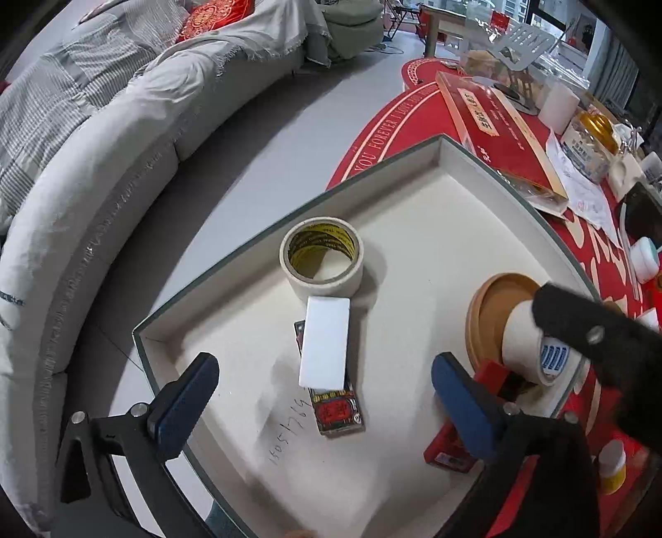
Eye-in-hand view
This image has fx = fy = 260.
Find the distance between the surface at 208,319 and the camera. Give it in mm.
about 162 millimeters
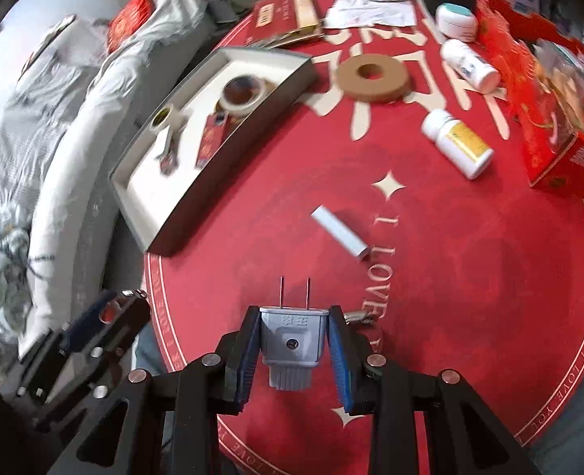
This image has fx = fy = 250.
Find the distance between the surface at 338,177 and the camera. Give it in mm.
about 216 millimeters
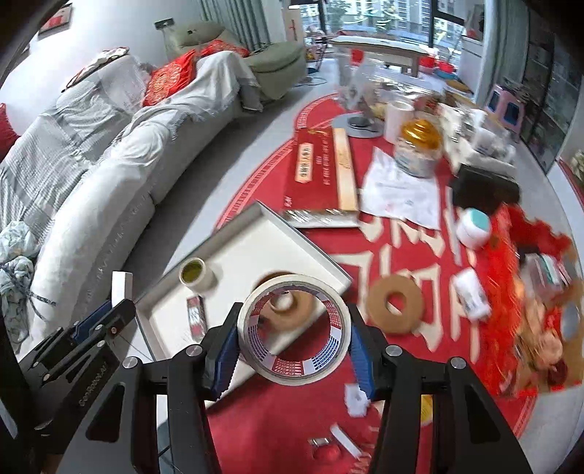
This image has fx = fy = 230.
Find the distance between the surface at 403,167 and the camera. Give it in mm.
about 401 millimeters
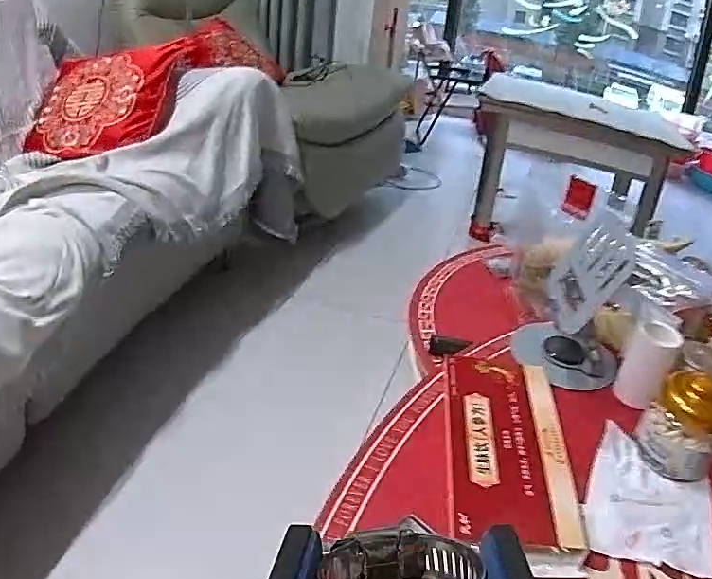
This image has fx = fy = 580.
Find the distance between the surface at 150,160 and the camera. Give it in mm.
about 1231 millimeters
